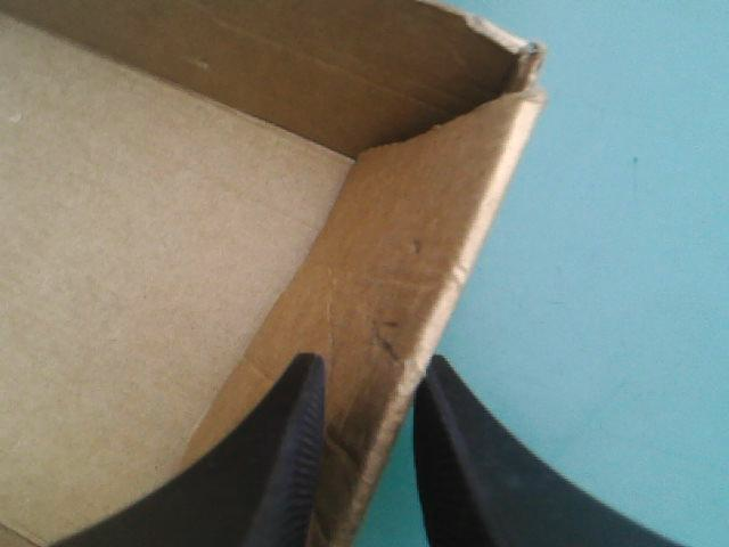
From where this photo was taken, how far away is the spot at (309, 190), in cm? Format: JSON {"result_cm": 21.7}
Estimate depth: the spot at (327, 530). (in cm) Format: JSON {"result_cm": 10.2}
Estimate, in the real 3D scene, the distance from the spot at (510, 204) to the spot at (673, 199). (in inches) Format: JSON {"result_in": 2.4}
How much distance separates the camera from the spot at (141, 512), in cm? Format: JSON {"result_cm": 6.5}
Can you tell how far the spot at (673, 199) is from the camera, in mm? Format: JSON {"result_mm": 216}
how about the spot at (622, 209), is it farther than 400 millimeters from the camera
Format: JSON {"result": false}
